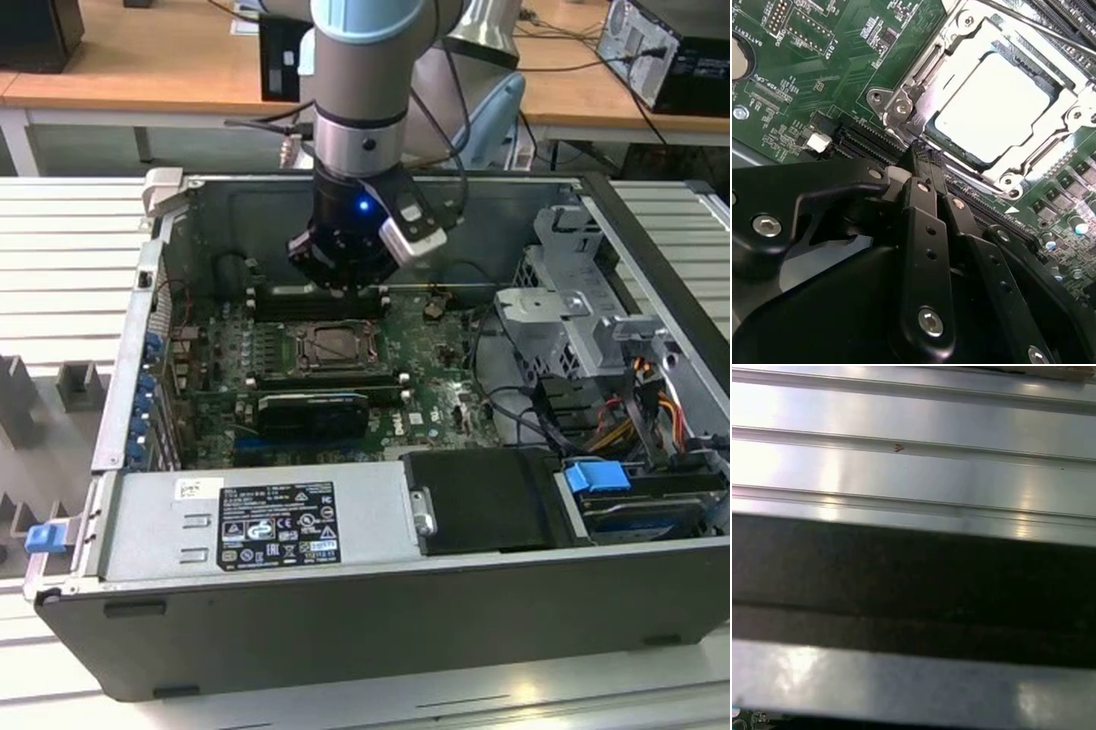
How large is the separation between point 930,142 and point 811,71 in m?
0.066

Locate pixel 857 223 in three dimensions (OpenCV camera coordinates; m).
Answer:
(-0.019, 0.014, 0.108)

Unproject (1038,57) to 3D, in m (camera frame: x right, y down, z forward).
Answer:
(0.056, -0.055, 0.146)

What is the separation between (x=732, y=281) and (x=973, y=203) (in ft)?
0.470

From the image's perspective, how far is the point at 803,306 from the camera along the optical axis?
60 mm

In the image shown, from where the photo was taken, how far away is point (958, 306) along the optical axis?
8.0 centimetres

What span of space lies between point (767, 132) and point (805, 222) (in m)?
0.094

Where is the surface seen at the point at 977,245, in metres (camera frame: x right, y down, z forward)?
(0.019, 0.019, 0.098)

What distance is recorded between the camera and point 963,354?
6.7 cm

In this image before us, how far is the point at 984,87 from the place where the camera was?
0.480 ft

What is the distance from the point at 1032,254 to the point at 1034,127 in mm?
70

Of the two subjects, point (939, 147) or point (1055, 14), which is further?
point (939, 147)

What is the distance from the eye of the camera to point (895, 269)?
7.9 centimetres

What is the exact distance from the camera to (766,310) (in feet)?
0.186

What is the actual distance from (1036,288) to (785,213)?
0.254 feet

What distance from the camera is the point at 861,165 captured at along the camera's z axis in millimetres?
110

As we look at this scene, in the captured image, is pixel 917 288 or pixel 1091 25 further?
pixel 1091 25

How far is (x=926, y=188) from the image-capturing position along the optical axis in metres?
0.123

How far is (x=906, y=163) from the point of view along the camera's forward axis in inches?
5.87

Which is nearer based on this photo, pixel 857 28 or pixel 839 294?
pixel 839 294

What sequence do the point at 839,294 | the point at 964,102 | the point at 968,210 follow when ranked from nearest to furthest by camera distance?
the point at 839,294, the point at 968,210, the point at 964,102

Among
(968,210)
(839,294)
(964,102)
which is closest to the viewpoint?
(839,294)

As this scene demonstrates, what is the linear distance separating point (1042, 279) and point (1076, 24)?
109 mm
